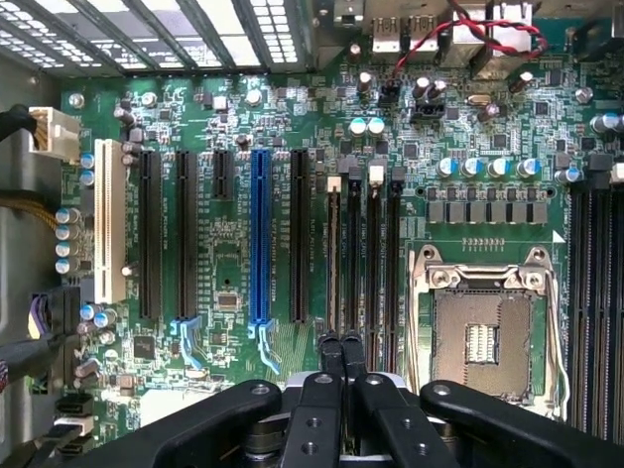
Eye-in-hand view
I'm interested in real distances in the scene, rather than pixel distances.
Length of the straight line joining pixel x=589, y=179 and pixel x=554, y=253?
Straight line: 4.0 centimetres.
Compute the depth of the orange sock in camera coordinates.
I can't find the orange sock in this picture.
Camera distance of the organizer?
This photo doesn't show any organizer.
